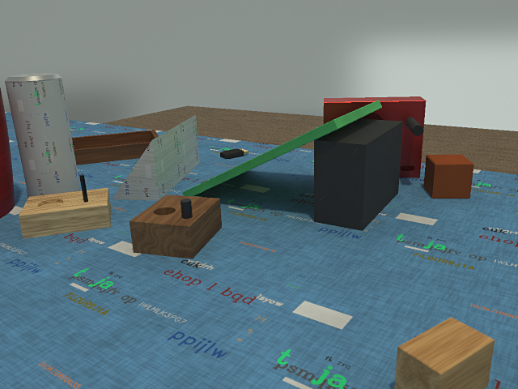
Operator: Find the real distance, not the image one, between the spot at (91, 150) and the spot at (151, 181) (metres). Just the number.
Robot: 0.21
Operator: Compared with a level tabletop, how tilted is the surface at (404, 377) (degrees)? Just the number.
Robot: 90
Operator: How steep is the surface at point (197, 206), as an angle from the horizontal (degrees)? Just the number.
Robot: 0
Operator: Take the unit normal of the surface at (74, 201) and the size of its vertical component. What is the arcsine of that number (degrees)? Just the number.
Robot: 90
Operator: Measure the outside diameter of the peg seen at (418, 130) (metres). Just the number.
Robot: 0.01
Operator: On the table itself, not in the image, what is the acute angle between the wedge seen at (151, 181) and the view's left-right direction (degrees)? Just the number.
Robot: 80
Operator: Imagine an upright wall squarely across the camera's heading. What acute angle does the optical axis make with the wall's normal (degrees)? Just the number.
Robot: 19
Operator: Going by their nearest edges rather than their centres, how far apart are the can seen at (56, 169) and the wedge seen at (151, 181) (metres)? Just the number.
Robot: 0.04
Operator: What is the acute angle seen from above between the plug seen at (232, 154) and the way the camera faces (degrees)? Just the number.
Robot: 57
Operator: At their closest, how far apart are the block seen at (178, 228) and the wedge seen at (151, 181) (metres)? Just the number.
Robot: 0.07
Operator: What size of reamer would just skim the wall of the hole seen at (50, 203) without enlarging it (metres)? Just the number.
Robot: 0.02
